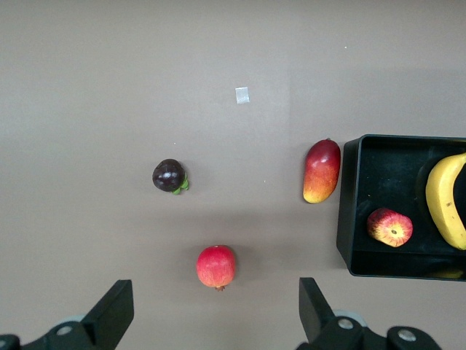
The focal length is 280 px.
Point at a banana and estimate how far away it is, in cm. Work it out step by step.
Location: (442, 176)
Opposite edges: (445, 157), (445, 240)
Size in the image = 240 - 157 = 83 px
Physical size ≈ 16.2 cm
Depth = focal length × physical size / size in the image = 280 × 16.2 / 83 = 54.7 cm
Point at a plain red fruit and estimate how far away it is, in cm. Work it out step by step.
Location: (215, 266)
Opposite edges: (215, 246), (215, 289)
Size in the image = 289 - 246 = 43 px
Physical size ≈ 7.9 cm
Depth = focal length × physical size / size in the image = 280 × 7.9 / 43 = 51.4 cm
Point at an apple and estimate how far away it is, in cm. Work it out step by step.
Location: (389, 226)
Opposite edges: (382, 242), (395, 212)
Size in the image = √((395 - 382)² + (242 - 212)²) = 33 px
Physical size ≈ 5.9 cm
Depth = focal length × physical size / size in the image = 280 × 5.9 / 33 = 50.1 cm
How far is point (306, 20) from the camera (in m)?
0.528
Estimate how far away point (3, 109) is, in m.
0.570
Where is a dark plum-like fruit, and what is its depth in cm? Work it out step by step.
Location: (169, 176)
Opposite edges: (161, 161), (177, 193)
Size in the image = √((177 - 161)² + (193 - 161)²) = 36 px
Physical size ≈ 7.1 cm
Depth = focal length × physical size / size in the image = 280 × 7.1 / 36 = 55.2 cm
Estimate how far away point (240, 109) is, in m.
0.550
